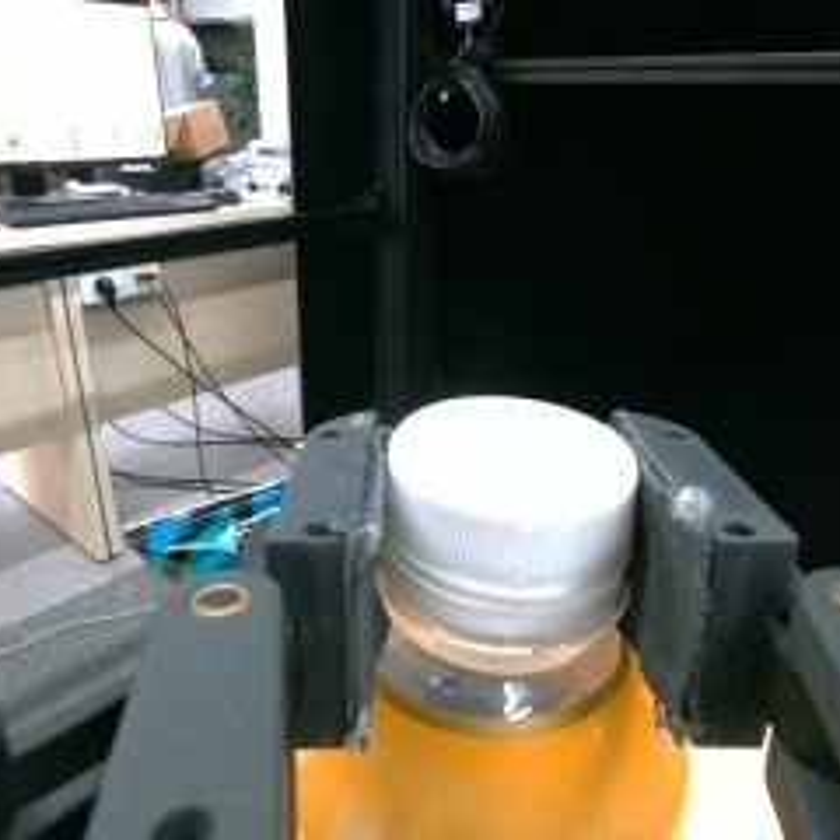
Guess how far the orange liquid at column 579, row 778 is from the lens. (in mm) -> The depth is 87 millimeters.
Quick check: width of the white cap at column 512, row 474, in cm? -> Around 2.8 centimeters across.
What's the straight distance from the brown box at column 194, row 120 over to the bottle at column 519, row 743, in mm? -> My estimate is 2013 millimeters.
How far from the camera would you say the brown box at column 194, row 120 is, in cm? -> 184.9 centimeters, roughly.
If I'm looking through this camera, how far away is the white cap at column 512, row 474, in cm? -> Depth: 8.6 centimeters.
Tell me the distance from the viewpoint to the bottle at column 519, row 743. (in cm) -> It's 8.6 centimeters away.
